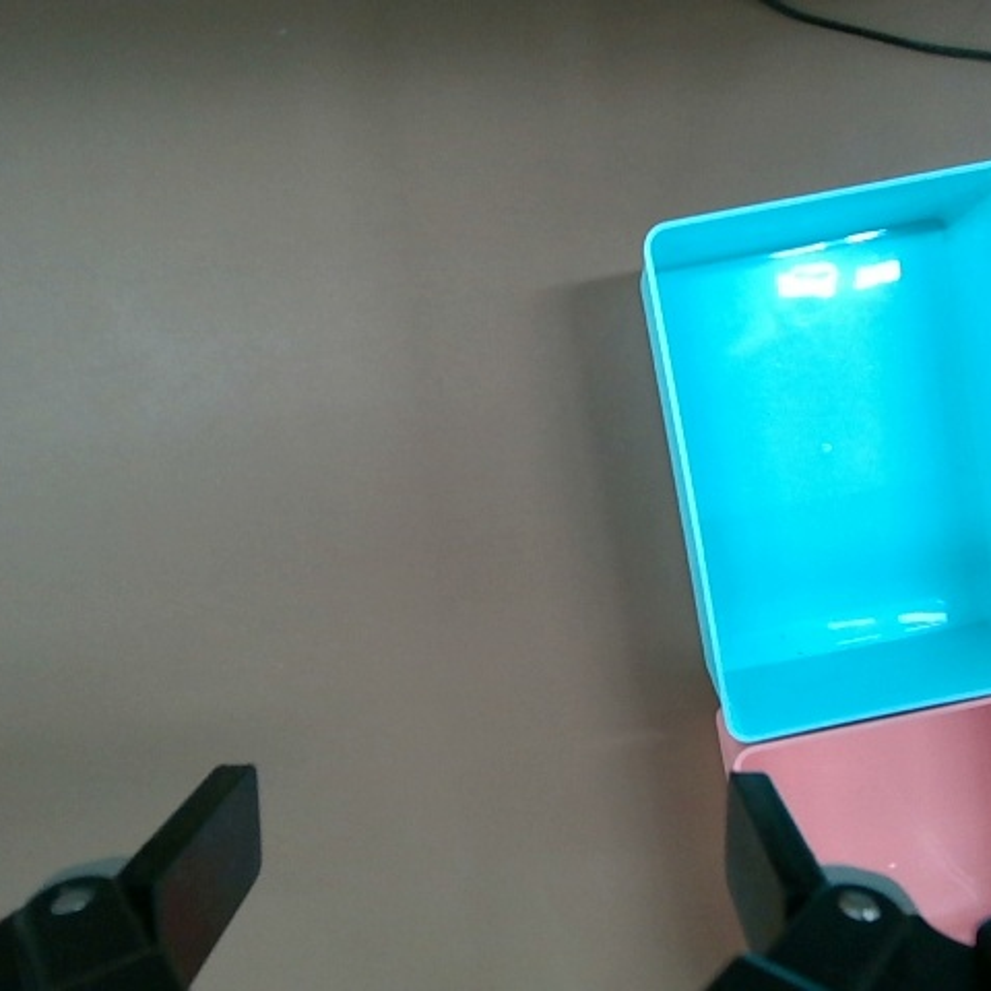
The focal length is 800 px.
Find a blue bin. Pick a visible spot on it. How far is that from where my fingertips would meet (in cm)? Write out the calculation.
Where the fingertips would meet: at (499, 789), depth ~ 16.4 cm
Blue bin: at (861, 360), depth ~ 57.3 cm
Forward = object depth - fingertip depth = 57.3 - 16.4 = 40.9 cm
Right of the fingertips ~ 23.3 cm
Down from the fingertips ~ -15.9 cm
Total distance = sqrt(forward**2 + right**2 + down**2) = sqrt(40.9**2 + 23.3**2 + (-15.9)**2) = 49.7 cm
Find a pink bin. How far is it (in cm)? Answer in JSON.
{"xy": [981, 804], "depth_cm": 60.5}
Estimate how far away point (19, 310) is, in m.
0.560
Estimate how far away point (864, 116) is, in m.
0.555
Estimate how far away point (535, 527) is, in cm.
58.2
